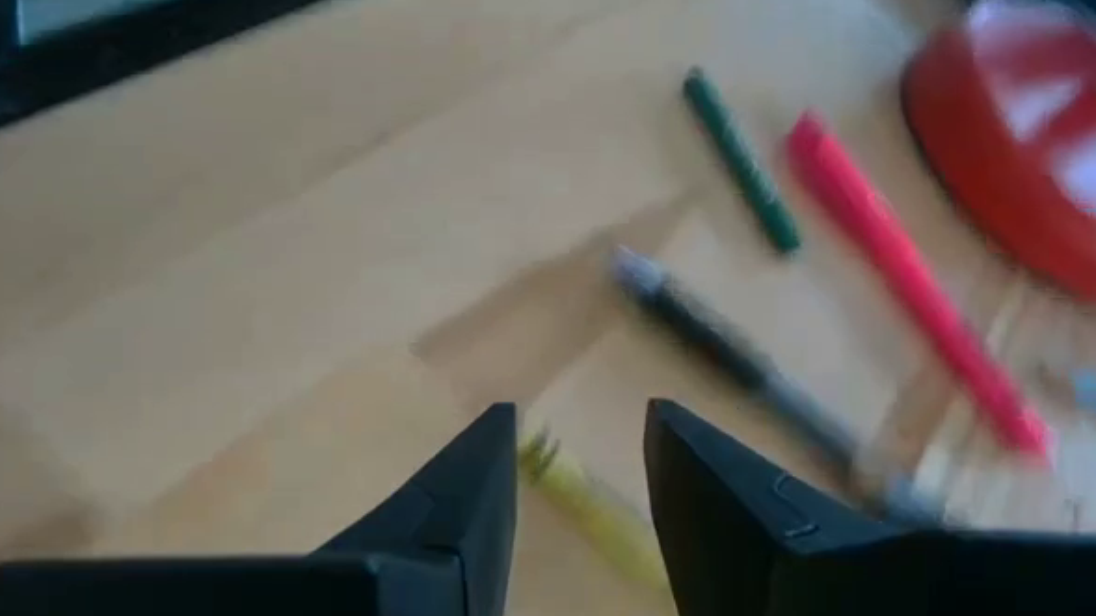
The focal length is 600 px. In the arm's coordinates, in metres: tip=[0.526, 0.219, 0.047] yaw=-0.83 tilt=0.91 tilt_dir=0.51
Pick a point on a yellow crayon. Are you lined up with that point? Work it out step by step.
Yellow crayon: at (588, 510)
Spot straight below the gripper: (523, 477)
Offset right in the image ~ 0.016 m
Offset up in the image ~ -0.006 m
Image right, in the arm's axes = (cos(yaw), sin(yaw)) = (cos(-0.83), sin(-0.83)) = (0.675, -0.738)
Image up, in the arm's axes = (-sin(yaw), cos(yaw)) = (0.738, 0.675)
Move = offset right * image right + offset up * image up = 0.016 * (0.675, -0.738) + (-0.006) * (0.738, 0.675) = (0.006, -0.016) m
Target = tip + move = (0.526, 0.219) + (0.006, -0.016) = (0.532, 0.203) m
Length of the move = sqrt(0.006**2 + (-0.016)**2) = 0.017 m
Lined up (within 0.02 m)? 0.017 < 0.02, so yes
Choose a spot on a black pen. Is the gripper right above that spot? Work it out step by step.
Black pen: at (735, 365)
Spot straight below the gripper: (523, 477)
Offset right in the image ~ 0.059 m
Offset up in the image ~ 0.034 m
Image right, in the arm's axes = (cos(yaw), sin(yaw)) = (cos(-0.83), sin(-0.83)) = (0.675, -0.738)
Image up, in the arm's axes = (-sin(yaw), cos(yaw)) = (0.738, 0.675)
Move = offset right * image right + offset up * image up = 0.059 * (0.675, -0.738) + 0.034 * (0.738, 0.675) = (0.065, -0.021) m
Target = tip + move = (0.526, 0.219) + (0.065, -0.021) = (0.591, 0.198) m
Length of the move = sqrt(0.065**2 + (-0.021)**2) = 0.068 m
Lined up (within 0.02 m)? 0.068 >= 0.02, so no
